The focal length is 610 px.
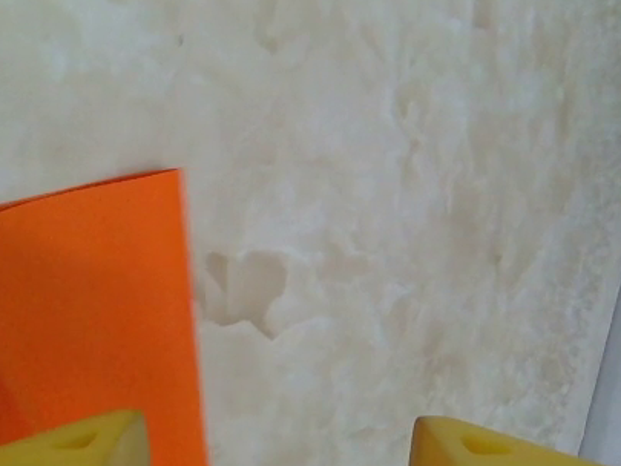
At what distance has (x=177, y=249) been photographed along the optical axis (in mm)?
165

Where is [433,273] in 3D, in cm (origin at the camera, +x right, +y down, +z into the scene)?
(6.0, 2.0, 30.1)

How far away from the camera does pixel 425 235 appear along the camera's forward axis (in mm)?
288

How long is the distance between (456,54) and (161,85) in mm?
173

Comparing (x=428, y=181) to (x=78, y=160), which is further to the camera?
(x=428, y=181)

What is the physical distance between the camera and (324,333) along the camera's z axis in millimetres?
233

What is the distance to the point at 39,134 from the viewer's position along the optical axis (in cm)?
13.1

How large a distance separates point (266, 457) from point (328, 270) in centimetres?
7.1

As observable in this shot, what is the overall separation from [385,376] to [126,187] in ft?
0.561

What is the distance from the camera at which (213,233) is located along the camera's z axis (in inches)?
7.02

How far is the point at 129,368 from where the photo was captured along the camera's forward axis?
0.159m

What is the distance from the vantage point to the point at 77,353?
0.477ft

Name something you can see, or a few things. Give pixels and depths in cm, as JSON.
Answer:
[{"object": "paper plane", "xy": [25, 311], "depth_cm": 13.3}]

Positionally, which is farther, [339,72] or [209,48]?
[339,72]

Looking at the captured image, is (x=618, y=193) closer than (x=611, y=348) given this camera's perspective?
Yes

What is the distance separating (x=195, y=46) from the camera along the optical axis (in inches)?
6.35

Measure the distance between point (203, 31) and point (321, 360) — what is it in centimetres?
13.1

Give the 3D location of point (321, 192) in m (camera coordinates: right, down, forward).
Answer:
(0.004, -0.015, 0.217)
